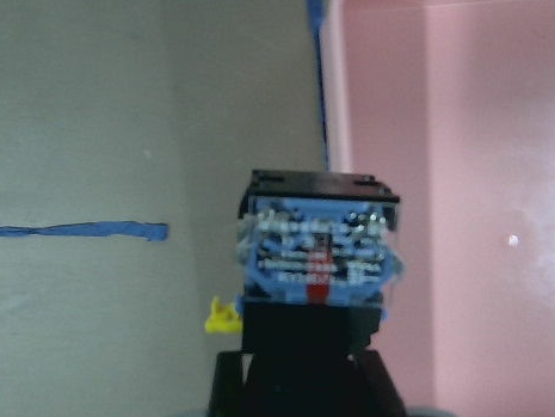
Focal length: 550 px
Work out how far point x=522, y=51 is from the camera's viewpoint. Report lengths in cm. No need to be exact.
approximately 33 centimeters
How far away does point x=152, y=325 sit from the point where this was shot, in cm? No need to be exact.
approximately 37 centimeters
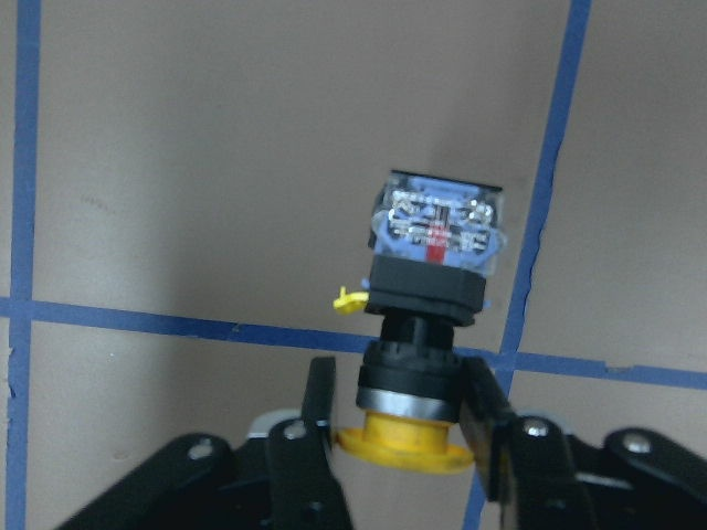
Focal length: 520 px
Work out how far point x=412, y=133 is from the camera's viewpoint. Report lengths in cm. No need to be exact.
approximately 24 centimeters
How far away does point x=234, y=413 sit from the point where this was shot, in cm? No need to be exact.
approximately 26 centimeters
